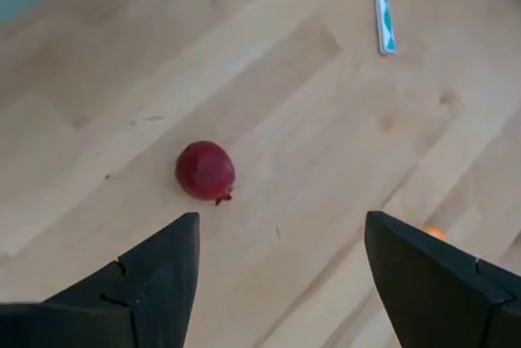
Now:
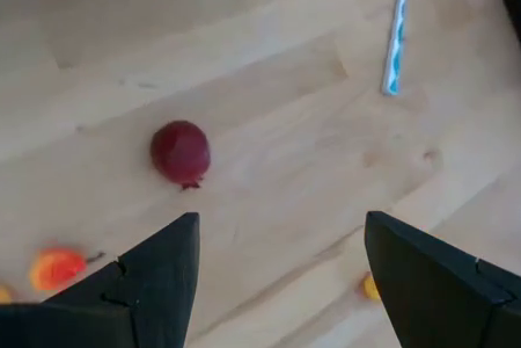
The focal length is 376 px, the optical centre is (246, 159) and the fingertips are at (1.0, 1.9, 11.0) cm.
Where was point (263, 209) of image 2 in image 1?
[296, 201]
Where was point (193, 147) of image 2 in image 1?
[215, 163]
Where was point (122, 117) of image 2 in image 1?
[142, 155]
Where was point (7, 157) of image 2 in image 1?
[52, 221]
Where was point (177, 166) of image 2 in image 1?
[205, 184]
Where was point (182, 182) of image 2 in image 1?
[214, 198]
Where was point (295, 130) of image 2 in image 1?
[306, 117]
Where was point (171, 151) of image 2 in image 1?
[196, 172]
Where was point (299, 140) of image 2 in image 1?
[312, 126]
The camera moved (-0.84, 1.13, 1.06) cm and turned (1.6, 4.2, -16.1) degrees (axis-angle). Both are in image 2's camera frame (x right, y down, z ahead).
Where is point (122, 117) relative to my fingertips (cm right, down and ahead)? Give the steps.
Same point in image 1: (142, 155)
Lens distortion: small
Corrected for the turn = (142, 155) rotated by (-1.6, -4.2, 16.1) degrees = (116, 132)
Shift in y = 132 - 117 = 15 px
Pixels from centre = 132 - 159 = -27 px
Depth = (focal length * move down - pixels from centre * move ahead) / shift = (376 * 1.13 - (-27) * 1.06) / 15 = (424.88 - (-28.62)) / 15 = 453.5 / 15 = 30.2 cm
Right of the camera = (x - centre x) * depth / focal length = (122 - 246) * 30.2 / 376 = -10.0 cm
Down from the camera = (y - centre y) * depth / focal length = (117 - 159) * 30.2 / 376 = -3.4 cm
Offset = (right, down, depth) - fingertips = (-10.0, -3.4, 30.2) - (1.0, 1.9, 11.0) = (-11.0, -5.3, 19.2) cm
Between the fingers? no
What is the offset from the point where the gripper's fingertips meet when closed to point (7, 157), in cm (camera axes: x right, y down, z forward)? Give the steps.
Same point in image 1: (52, 221)
Lens distortion: small
Corrected for the turn = (52, 221) rotated by (-1.6, -4.2, 16.1) degrees = (4, 172)
Shift in y = 172 - 157 = 15 px
Pixels from centre = 172 - 159 = 13 px
Depth = (focal length * move down - pixels from centre * move ahead) / shift = (376 * 1.13 - 13 * 1.06) / 15 = (424.88 - 13.78) / 15 = 411.1 / 15 = 27.4 cm
Right of the camera ~ -17.6 cm
Down from the camera ~ -0.1 cm
Offset = (right, down, depth) - fingertips = (-17.6, -0.1, 27.4) - (1.0, 1.9, 11.0) = (-18.6, -2.0, 16.4) cm
Between the fingers? no
